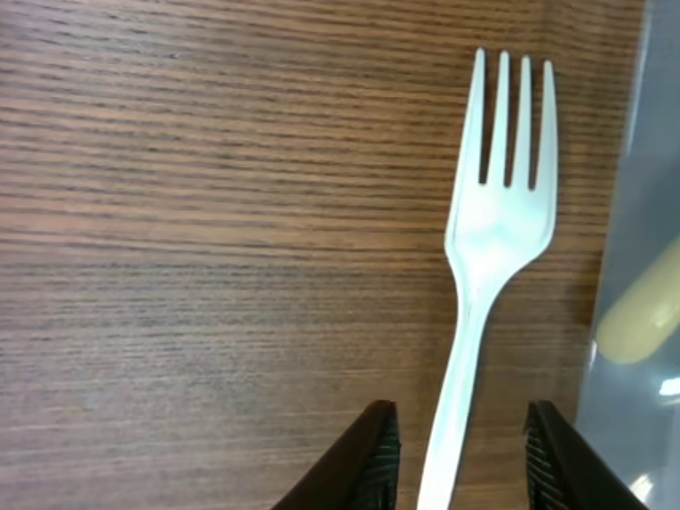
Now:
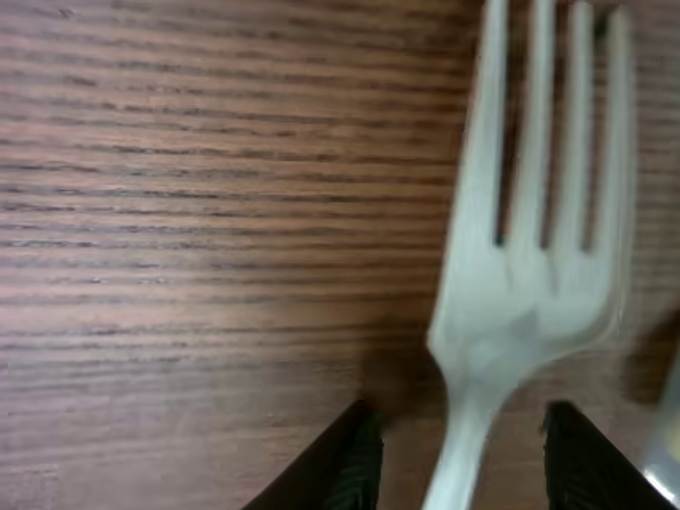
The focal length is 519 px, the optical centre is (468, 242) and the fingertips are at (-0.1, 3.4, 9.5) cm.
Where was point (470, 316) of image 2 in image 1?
[469, 235]
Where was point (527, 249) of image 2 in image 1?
[499, 188]
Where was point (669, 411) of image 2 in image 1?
[598, 320]
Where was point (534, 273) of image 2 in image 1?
[504, 203]
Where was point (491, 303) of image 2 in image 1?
[480, 224]
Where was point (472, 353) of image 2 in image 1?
[471, 263]
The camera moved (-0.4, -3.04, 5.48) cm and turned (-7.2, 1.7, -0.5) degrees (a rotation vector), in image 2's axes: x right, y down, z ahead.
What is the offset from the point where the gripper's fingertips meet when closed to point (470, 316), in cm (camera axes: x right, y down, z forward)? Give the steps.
Same point in image 1: (469, 235)
Lens distortion: small
Without the rotation = (469, 235) rotated by (7.2, -1.7, 0.5) degrees = (454, 169)
Parallax in y = 169 − 316 = -147 px
Pixels from centre = 169 − 242 = -73 px
Depth = (focal length × move down − pixels from centre × move ahead) / parallax = (519 × (-3.04) − (-73) × 5.48) / (-147) = (-1577.76 − (-400.04)) / (-147) = -1177.72 / (-147) = 8.0 cm
Right of the camera = (x − centre x) × depth / focal length = (470 − 468) × 8.0 / 519 = 0.0 cm
Down from the camera = (y − centre y) × depth / focal length = (316 − 242) × 8.0 / 519 = 1.1 cm
Offset = (right, down, depth) − fingertips = (0.0, 1.1, 8.0) − (-0.1, 3.4, 9.5) = (0.1, -2.3, -1.5) cm
Would the fingertips close on that exact spot? no
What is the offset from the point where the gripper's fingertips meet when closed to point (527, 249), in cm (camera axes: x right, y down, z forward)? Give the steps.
Same point in image 1: (499, 188)
Lens distortion: small
Without the rotation = (499, 188) rotated by (7.2, -1.7, 0.5) degrees = (485, 121)
Parallax in y = 121 − 249 = -128 px
Pixels from centre = 121 − 242 = -121 px
Depth = (focal length × move down − pixels from centre × move ahead) / parallax = (519 × (-3.04) − (-121) × 5.48) / (-128) = (-1577.76 − (-663.08)) / (-128) = -914.68 / (-128) = 7.1 cm
Right of the camera = (x − centre x) × depth / focal length = (527 − 468) × 7.1 / 519 = 0.8 cm
Down from the camera = (y − centre y) × depth / focal length = (249 − 242) × 7.1 / 519 = 0.1 cm
Offset = (right, down, depth) − fingertips = (0.8, 0.1, 7.1) − (-0.1, 3.4, 9.5) = (0.9, -3.3, -2.4) cm
Would the fingertips close on that exact spot? no
